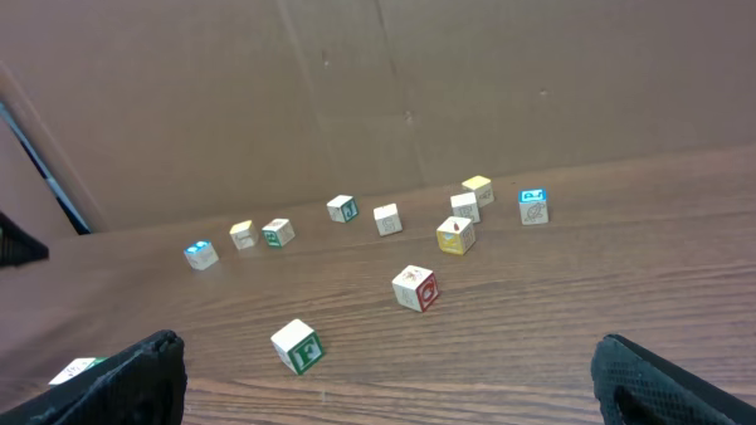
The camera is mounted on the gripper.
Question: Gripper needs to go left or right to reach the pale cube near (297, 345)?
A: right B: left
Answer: B

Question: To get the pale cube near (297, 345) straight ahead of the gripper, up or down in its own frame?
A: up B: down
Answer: B

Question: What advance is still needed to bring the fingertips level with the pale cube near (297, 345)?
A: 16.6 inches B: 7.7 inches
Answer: B

